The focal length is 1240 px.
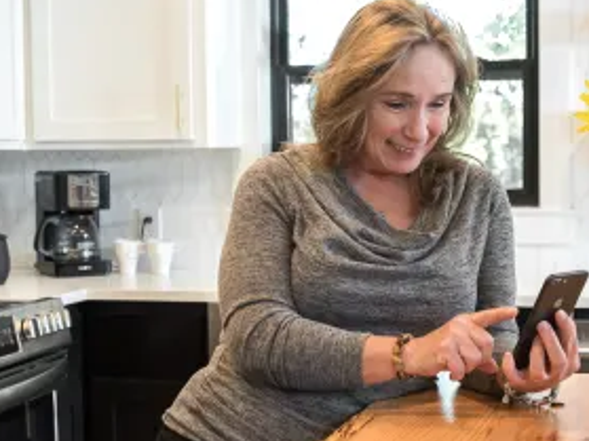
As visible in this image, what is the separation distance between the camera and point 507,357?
5.31 ft

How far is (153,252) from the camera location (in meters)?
3.95

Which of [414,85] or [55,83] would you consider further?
[55,83]

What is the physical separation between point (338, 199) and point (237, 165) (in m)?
2.25

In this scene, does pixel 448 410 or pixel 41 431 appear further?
pixel 41 431

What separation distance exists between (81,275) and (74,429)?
609mm

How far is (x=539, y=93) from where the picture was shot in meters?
3.86

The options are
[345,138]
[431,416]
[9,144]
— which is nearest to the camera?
[431,416]

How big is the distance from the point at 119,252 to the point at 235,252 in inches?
83.3

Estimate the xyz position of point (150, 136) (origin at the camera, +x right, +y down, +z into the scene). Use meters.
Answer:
(-0.43, -0.26, 3.83)

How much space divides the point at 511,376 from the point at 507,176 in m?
2.39

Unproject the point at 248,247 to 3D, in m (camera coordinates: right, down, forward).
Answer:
(-0.07, 0.04, 1.82)

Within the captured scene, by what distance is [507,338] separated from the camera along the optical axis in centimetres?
182

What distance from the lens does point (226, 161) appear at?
411cm

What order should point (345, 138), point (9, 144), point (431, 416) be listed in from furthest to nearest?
1. point (9, 144)
2. point (345, 138)
3. point (431, 416)

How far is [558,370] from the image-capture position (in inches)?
62.8

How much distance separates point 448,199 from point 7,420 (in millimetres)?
1554

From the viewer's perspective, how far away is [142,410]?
352 cm

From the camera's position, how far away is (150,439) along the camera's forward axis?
3491mm

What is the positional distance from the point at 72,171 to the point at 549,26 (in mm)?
1572

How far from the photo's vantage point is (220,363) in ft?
6.21

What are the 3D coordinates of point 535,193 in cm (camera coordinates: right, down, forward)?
(76, -9, 390)

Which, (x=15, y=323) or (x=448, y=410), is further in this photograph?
(x=15, y=323)
